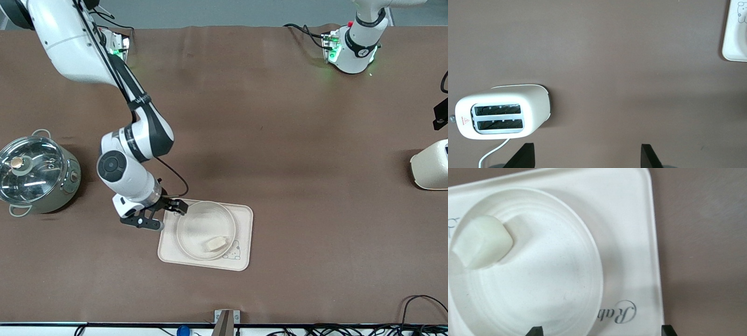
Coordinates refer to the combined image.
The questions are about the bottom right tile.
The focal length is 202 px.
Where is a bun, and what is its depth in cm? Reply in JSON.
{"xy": [482, 242], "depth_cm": 21.1}
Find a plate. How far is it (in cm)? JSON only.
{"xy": [541, 302], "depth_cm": 24.7}
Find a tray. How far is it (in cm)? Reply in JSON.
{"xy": [625, 209], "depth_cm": 21.7}
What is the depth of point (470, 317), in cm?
25.7
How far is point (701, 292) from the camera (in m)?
0.213
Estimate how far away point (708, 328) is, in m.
0.215
